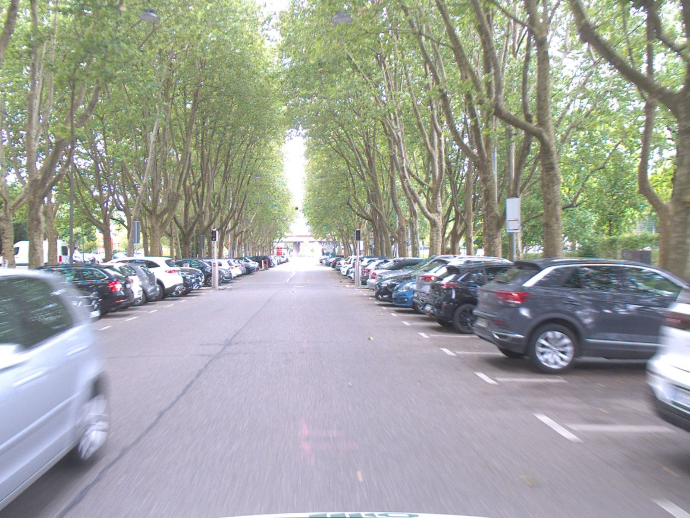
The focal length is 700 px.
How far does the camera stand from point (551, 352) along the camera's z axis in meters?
9.48

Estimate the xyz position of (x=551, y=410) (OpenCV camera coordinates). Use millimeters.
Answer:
(2094, 1462, 7139)

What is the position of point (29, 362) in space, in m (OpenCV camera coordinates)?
(-1.79, 0.56, 3.90)

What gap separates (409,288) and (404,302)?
16.4 inches

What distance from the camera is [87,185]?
2578 inches

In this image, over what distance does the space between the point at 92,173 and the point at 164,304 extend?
4711cm

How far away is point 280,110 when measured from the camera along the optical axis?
251ft

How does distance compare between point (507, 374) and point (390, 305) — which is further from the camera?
point (390, 305)

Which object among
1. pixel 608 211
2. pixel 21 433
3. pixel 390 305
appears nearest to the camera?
pixel 21 433

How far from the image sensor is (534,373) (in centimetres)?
938

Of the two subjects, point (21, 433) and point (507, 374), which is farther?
point (507, 374)

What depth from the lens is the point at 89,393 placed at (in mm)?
4883

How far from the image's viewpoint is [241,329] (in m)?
14.9

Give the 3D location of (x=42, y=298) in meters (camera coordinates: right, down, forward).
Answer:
(-2.09, 0.26, 4.76)

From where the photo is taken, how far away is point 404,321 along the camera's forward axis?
16.7 metres

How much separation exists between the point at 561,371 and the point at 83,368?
6.76 m

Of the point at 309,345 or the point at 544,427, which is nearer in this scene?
the point at 544,427

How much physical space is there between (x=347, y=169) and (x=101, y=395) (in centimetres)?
7528

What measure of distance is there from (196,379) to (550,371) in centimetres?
475

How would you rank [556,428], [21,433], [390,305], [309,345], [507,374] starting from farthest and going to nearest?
[390,305]
[309,345]
[507,374]
[556,428]
[21,433]

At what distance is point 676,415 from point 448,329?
982 cm

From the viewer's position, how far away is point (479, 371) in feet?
30.6

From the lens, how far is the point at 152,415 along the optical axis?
6.78 metres
